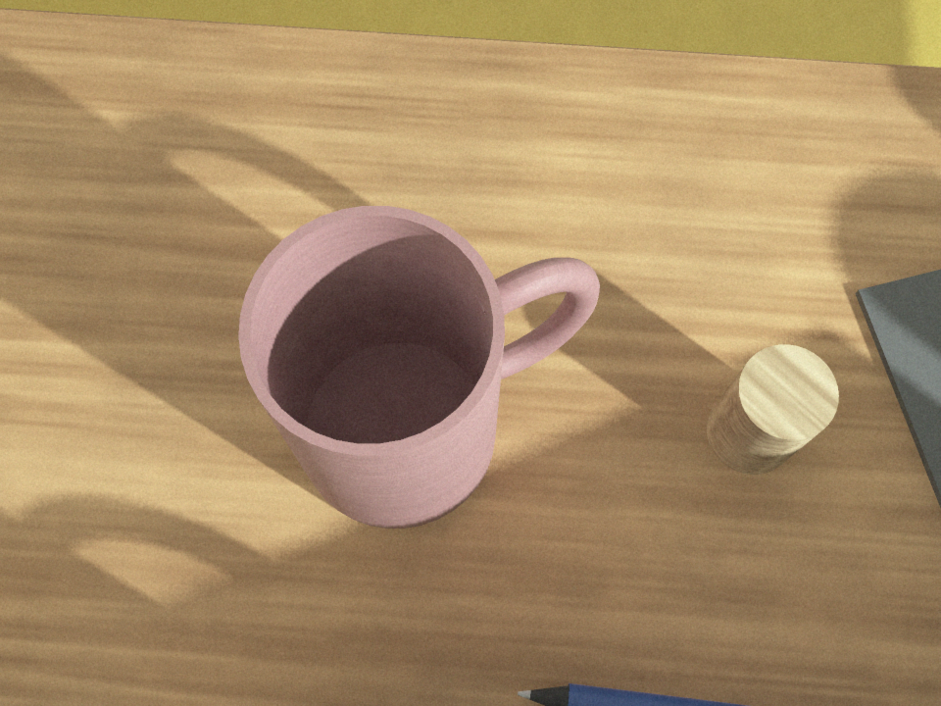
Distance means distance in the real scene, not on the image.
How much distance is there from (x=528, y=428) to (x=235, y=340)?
109 mm

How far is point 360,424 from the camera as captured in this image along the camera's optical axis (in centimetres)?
38.3

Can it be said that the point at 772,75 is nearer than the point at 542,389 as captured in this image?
No

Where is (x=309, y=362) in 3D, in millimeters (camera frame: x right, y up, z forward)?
(-53, -3, 362)

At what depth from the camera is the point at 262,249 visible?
40.8 cm

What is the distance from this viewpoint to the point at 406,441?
275 millimetres

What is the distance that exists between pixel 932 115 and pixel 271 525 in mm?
292

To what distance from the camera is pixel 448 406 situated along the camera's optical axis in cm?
38.5

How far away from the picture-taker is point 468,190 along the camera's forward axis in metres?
0.42

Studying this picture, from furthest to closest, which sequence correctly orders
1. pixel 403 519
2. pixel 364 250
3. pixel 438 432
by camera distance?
pixel 403 519 > pixel 364 250 > pixel 438 432

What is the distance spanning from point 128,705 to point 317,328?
13.6 cm

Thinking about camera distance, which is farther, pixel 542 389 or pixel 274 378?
pixel 542 389

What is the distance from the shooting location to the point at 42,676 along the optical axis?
0.36 meters

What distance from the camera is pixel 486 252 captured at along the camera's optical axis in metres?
0.41

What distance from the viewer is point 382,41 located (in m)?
0.44

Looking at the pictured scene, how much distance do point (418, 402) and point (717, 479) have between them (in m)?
0.11

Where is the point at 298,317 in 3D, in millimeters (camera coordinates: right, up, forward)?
(-51, 11, 329)

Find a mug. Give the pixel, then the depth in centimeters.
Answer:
(394, 355), 39.1 centimeters
